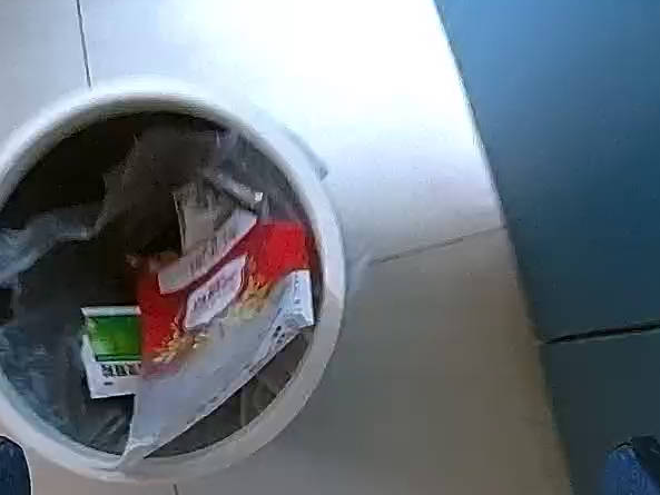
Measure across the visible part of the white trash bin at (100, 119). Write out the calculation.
Physical size ≈ 25.7 cm
Edge pixels: (149, 79), (149, 481)
Apparent size = 481 - 79 = 402 px
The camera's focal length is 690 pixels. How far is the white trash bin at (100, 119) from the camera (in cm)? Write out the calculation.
Distance = focal length × physical size / apparent size = 690 × 25.7 / 402 = 44.1 cm
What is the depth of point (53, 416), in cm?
42.4
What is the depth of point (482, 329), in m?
0.674
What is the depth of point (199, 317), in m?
0.462
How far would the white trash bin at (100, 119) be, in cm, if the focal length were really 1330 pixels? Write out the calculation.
Distance = focal length × physical size / apparent size = 1330 × 25.7 / 402 = 85.0 cm
